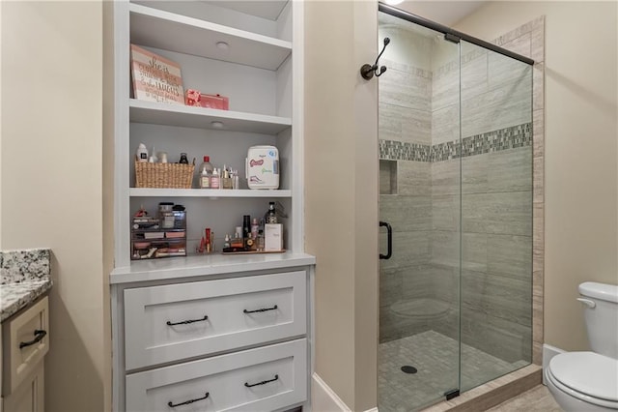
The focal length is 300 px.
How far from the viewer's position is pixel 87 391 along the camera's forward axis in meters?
1.06

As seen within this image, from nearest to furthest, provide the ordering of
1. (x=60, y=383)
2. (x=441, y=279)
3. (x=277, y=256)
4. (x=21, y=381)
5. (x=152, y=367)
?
(x=21, y=381) < (x=60, y=383) < (x=152, y=367) < (x=277, y=256) < (x=441, y=279)

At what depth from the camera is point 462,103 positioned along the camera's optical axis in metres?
1.97

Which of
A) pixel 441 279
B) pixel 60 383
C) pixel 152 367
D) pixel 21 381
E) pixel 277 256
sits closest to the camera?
pixel 21 381

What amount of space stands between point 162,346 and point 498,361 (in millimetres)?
1981

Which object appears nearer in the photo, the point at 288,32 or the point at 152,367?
the point at 152,367

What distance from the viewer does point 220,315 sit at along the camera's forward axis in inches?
56.1

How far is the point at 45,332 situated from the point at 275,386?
1.01m

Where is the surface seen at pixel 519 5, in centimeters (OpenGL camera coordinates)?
(138, 131, -198)

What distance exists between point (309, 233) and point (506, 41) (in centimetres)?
189

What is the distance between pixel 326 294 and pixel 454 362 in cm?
95

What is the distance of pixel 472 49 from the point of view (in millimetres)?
1878

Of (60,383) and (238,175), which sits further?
(238,175)

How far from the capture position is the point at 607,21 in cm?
159

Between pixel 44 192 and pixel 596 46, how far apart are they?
266cm

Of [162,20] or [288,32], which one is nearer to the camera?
[162,20]

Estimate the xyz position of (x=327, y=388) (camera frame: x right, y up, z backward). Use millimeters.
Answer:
(92, -891, -1480)

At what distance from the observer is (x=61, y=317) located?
3.39ft

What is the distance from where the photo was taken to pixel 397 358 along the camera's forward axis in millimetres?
1838

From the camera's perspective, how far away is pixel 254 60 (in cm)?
189

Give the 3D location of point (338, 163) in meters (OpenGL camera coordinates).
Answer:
(0.14, 0.20, -1.41)

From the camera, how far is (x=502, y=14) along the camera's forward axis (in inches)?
81.8

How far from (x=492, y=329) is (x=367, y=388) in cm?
122
